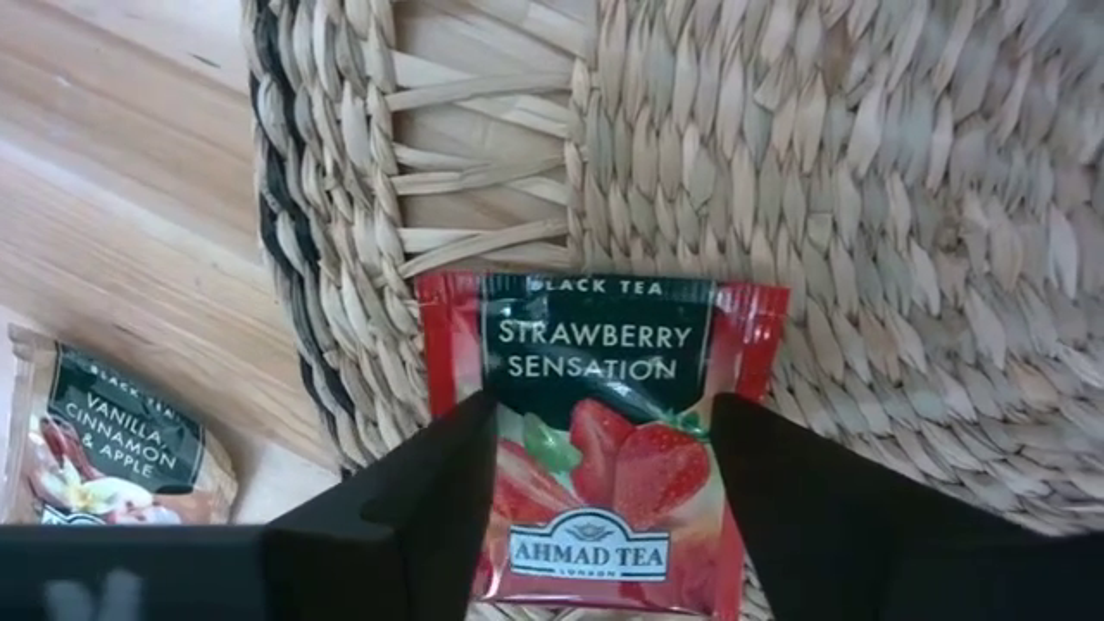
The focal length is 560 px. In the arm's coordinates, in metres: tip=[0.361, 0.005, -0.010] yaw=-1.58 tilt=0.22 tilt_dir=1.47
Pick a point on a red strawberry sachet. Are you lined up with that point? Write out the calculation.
Red strawberry sachet: at (604, 354)
Spot straight below the gripper: (608, 408)
Offset right in the image: about 0.000 m
Offset up in the image: about 0.016 m
Image right, in the arm's axes = (cos(yaw), sin(yaw)) = (cos(-1.58), sin(-1.58)) = (-0.009, -1.000)
Image up, in the arm's axes = (-sin(yaw), cos(yaw)) = (1.000, -0.009)
Move = offset right * image right + offset up * image up = 0.000 * (-0.009, -1.000) + 0.016 * (1.000, -0.009) = (0.016, 0.000) m
Target = tip + move = (0.361, 0.005) + (0.016, 0.000) = (0.377, 0.005) m
Length of the move = sqrt(0.016^2 + 0.000^2) = 0.016 m
Lined up (within 0.02 m)? 0.016 < 0.02, so yes
